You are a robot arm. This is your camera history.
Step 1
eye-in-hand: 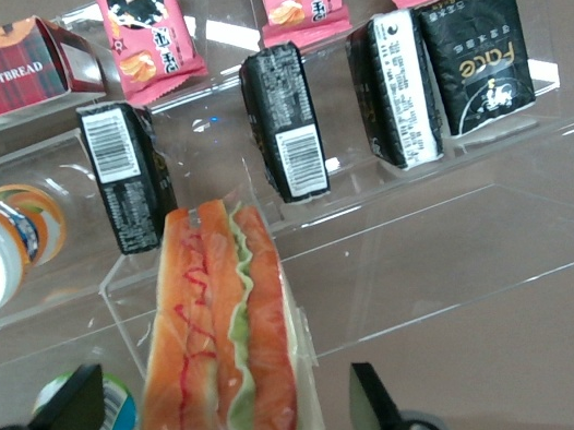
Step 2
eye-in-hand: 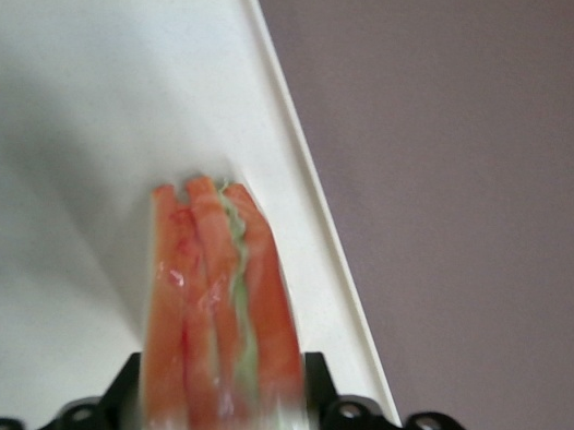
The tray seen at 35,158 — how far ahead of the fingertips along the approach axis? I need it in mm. 44
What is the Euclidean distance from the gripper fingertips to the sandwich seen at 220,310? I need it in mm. 29
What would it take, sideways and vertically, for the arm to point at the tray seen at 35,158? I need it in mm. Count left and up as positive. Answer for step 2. (91, 78)
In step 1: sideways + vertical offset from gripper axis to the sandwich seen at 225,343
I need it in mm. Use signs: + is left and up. (1, 16)
